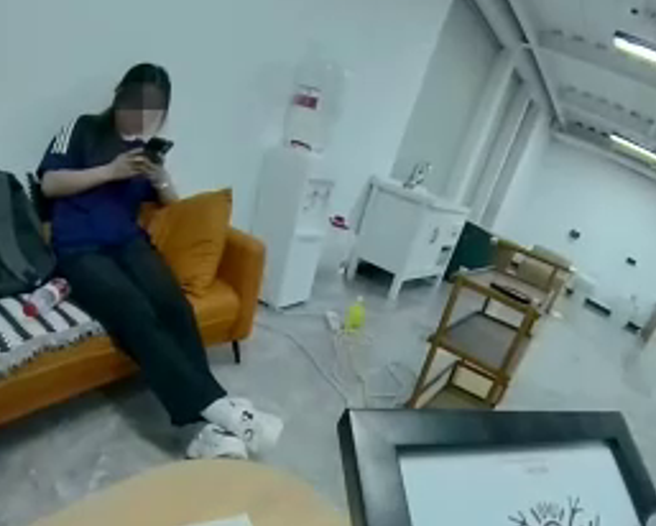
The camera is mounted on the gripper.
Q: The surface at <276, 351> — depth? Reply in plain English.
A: 5.8 feet from the camera.
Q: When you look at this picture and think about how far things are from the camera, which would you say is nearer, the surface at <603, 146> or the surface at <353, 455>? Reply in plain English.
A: The surface at <353, 455>.
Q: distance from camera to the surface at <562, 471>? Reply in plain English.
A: Close to 0.4 feet.
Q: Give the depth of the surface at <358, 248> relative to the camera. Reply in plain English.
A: About 9.9 feet from the camera.
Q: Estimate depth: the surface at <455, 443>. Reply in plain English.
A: 0.4 feet or so.
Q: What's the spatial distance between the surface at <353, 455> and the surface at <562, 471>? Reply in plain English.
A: Looks like 0.3 feet.
